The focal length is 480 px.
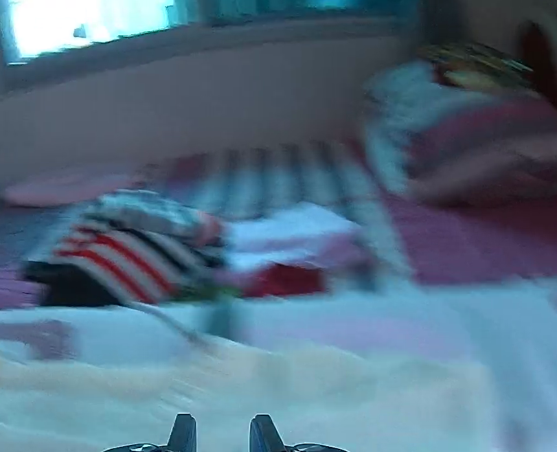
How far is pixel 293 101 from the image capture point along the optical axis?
1.659m

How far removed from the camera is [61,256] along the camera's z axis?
744mm

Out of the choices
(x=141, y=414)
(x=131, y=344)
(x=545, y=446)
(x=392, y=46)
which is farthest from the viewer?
(x=392, y=46)

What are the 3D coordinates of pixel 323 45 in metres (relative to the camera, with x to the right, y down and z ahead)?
(0.167, -0.634, 1.601)

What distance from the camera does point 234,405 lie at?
0.205m

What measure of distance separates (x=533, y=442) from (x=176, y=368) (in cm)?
17.6

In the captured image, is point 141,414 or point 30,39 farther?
point 30,39

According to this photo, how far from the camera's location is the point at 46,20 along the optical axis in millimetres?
1680

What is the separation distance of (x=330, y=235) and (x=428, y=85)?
1.926 ft

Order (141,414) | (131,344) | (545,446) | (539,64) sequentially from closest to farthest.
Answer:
(545,446), (141,414), (131,344), (539,64)

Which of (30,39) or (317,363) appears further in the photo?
(30,39)

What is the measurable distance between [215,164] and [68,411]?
4.581 feet

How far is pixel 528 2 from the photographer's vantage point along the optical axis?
1.447 m

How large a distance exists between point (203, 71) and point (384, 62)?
628 millimetres

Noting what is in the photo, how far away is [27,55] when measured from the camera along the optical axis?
171.2cm

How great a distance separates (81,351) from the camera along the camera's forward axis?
0.260 m

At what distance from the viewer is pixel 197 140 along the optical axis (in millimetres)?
1693

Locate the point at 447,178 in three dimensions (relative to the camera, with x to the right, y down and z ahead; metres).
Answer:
(0.387, -0.119, 1.062)

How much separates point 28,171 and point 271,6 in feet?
3.635

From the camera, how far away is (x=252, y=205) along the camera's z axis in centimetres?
119.1

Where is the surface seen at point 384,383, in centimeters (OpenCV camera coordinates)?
(5.0, 7.0, 21.0)

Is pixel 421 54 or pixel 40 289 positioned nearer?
pixel 40 289

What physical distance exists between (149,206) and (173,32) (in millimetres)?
1064
